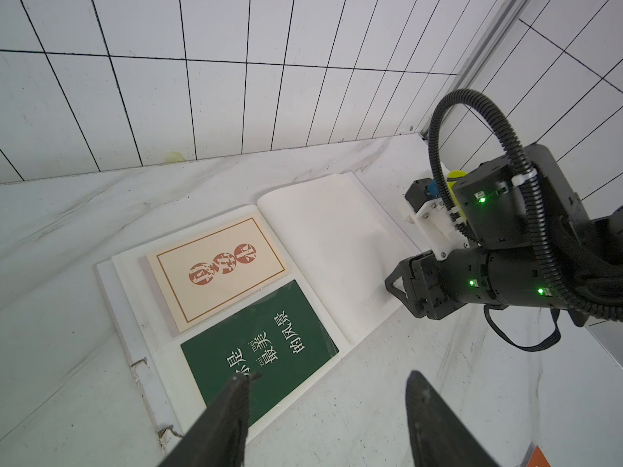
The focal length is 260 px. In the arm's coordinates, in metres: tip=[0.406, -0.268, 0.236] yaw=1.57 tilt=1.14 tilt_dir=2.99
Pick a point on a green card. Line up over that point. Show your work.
Green card: at (274, 341)
Spot straight below the gripper: (252, 423)
Offset right in the picture ≈ 0.014 m
Offset up in the picture ≈ 0.072 m
Picture right, in the arm's axes = (cos(yaw), sin(yaw)) = (cos(1.57), sin(1.57)) = (0.001, 1.000)
Picture up, in the arm's axes = (-sin(yaw), cos(yaw)) = (-1.000, 0.001)
Move = offset right * picture right + offset up * picture up = 0.014 * (0.001, 1.000) + 0.072 * (-1.000, 0.001) = (-0.072, 0.014) m
Target = tip + move = (0.406, -0.268) + (-0.072, 0.014) = (0.334, -0.254) m
Distance to move = sqrt((-0.072)^2 + 0.014^2) = 0.073 m
Lined up before moving (within 0.02 m)? 0.073 >= 0.02, so no
